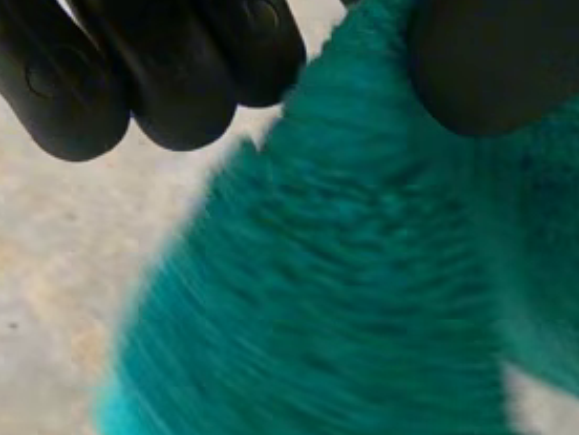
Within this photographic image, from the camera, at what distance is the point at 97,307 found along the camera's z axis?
566mm

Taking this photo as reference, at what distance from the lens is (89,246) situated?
1.869ft

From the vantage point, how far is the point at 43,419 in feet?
1.828

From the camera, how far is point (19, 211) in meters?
0.569

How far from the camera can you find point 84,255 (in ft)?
1.867

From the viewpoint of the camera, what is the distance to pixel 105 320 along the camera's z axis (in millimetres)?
566
